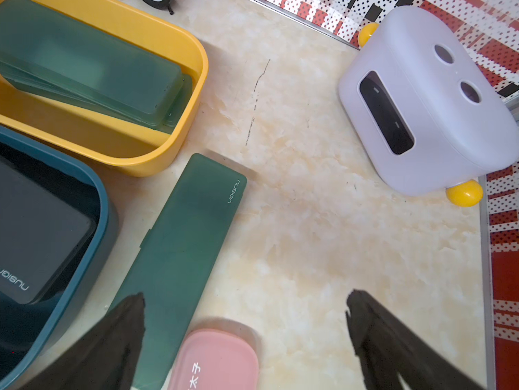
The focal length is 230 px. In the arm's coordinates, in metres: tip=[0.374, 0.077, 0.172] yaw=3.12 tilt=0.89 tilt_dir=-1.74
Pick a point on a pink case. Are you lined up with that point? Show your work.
Pink case: at (217, 359)
Where the gripper would land if it went straight down: (218, 298)
Error right in the picture ≈ 0.002 m
Error up in the picture ≈ -0.049 m
Picture right, in the arm's axes = (cos(yaw), sin(yaw)) = (cos(3.12), sin(3.12)) = (-1.000, 0.022)
Picture up, in the arm's axes = (-sin(yaw), cos(yaw)) = (-0.022, -1.000)
Move = error right × picture right + error up × picture up = 0.002 × (-1.000, 0.022) + (-0.049) × (-0.022, -1.000) = (-0.001, 0.049) m
New position = tip + move = (0.374, 0.077) + (-0.001, 0.049) = (0.373, 0.126) m
Length of the move = √((-0.001)² + 0.049²) = 0.049 m
Lined up (within 0.02 m)? 0.049 ≥ 0.02, so no
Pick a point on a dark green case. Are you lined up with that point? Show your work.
Dark green case: at (181, 245)
Where the gripper would land if it went straight down: (218, 298)
Error right in the picture ≈ -0.040 m
Error up in the picture ≈ 0.046 m
Picture right, in the arm's axes = (cos(yaw), sin(yaw)) = (cos(3.12), sin(3.12)) = (-1.000, 0.022)
Picture up, in the arm's axes = (-sin(yaw), cos(yaw)) = (-0.022, -1.000)
Move = error right × picture right + error up × picture up = -0.040 × (-1.000, 0.022) + 0.046 × (-0.022, -1.000) = (0.039, -0.047) m
New position = tip + move = (0.374, 0.077) + (0.039, -0.047) = (0.413, 0.030) m
Length of the move = √(0.039² + (-0.047)²) = 0.061 m
Lined up (within 0.02 m)? 0.061 ≥ 0.02, so no
